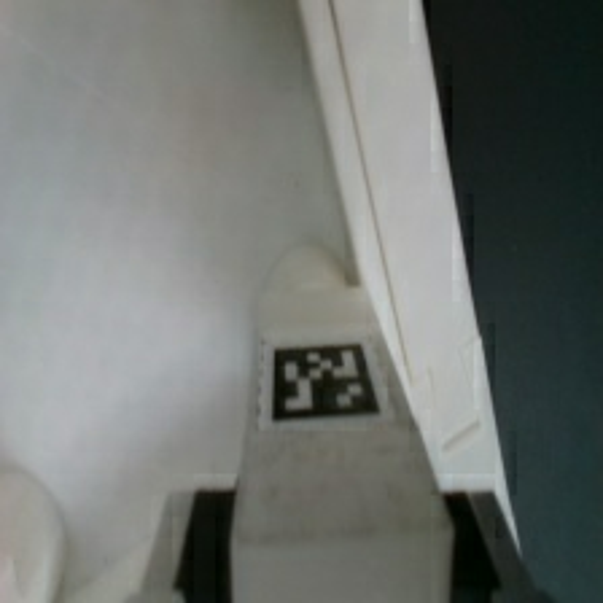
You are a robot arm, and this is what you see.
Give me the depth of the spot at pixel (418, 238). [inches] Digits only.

4.6

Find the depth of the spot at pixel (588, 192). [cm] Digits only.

14.4

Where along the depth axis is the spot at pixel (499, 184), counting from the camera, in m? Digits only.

0.142

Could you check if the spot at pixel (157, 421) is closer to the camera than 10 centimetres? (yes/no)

No.

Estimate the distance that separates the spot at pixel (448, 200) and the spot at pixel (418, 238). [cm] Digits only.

0.9

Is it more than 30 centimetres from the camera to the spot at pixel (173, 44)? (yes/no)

No.

